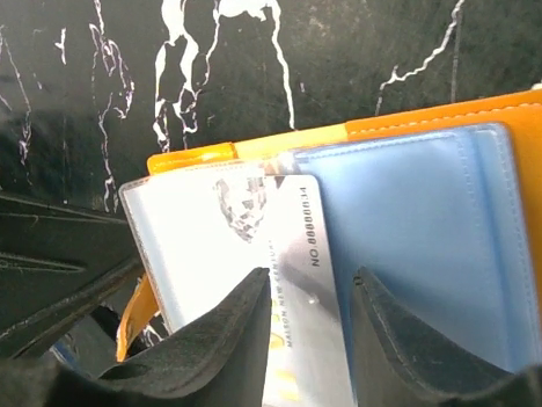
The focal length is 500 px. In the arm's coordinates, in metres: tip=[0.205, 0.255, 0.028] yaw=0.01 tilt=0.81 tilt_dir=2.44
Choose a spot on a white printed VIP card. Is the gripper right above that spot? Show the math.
White printed VIP card: pixel (224, 220)
Where the gripper would land: (317, 271)
Offset right in the picture ≈ -0.033 m
Offset up in the picture ≈ 0.010 m
Picture right, in the arm's axes = (cos(yaw), sin(yaw)) = (cos(0.01), sin(0.01)) = (1.000, 0.010)
Picture up, in the arm's axes = (-sin(yaw), cos(yaw)) = (-0.010, 1.000)
Move = offset right * picture right + offset up * picture up = -0.033 * (1.000, 0.010) + 0.010 * (-0.010, 1.000) = (-0.033, 0.010) m
New position = tip + move = (0.205, 0.255) + (-0.033, 0.010) = (0.172, 0.265) m
Length of the move = sqrt((-0.033)^2 + 0.010^2) = 0.034 m
Lined up (within 0.02 m)? 0.034 >= 0.02, so no
